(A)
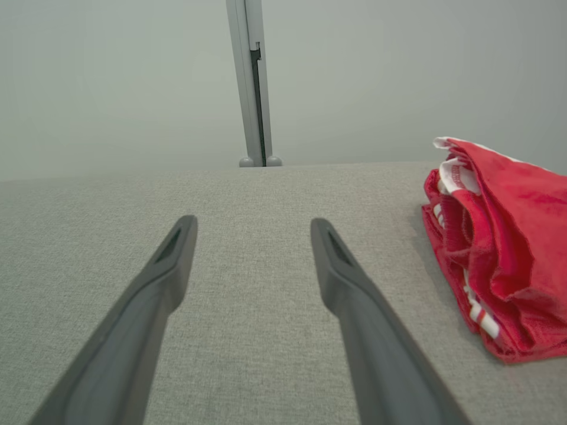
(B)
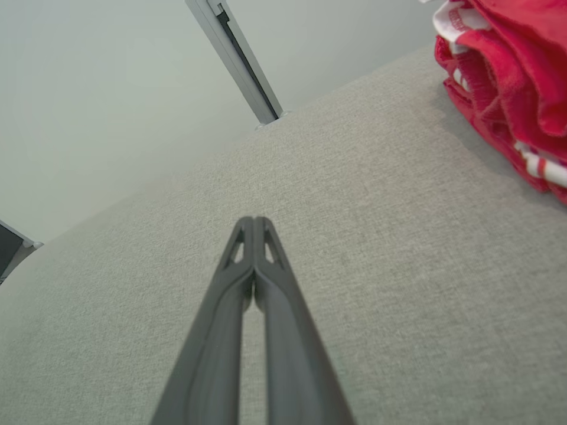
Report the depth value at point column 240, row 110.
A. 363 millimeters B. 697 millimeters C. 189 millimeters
B.

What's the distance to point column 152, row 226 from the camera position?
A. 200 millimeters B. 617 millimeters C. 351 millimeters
C.

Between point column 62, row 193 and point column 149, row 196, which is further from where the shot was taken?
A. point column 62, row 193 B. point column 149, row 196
A.

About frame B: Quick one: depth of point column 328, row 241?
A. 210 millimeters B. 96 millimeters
A.

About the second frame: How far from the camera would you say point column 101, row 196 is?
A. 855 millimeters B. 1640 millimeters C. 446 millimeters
A.

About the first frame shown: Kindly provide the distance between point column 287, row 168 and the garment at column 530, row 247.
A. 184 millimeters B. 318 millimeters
B.

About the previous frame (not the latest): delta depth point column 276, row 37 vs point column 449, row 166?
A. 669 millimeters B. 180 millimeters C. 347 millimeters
C.

